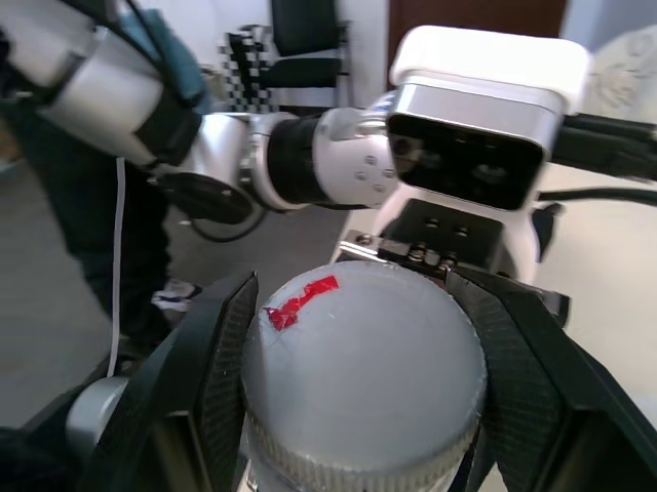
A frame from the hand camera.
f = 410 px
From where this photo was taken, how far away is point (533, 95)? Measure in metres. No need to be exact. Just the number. 0.10
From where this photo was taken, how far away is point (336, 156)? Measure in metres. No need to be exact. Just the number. 0.25
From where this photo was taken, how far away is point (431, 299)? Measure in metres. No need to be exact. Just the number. 0.08
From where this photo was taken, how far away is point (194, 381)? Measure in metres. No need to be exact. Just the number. 0.06
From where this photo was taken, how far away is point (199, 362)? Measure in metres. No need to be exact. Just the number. 0.06
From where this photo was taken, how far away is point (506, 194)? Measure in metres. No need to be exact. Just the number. 0.13
